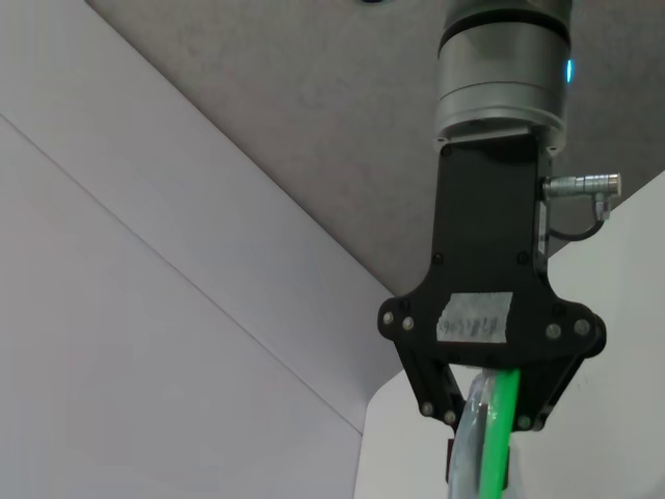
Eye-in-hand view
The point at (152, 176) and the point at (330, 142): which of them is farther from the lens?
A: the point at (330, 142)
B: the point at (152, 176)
A
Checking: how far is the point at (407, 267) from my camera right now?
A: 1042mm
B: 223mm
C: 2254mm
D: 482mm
A
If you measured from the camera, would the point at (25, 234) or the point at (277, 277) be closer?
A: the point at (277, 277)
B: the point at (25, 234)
B
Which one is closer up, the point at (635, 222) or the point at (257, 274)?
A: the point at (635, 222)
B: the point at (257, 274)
A
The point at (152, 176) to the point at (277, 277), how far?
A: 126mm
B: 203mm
B
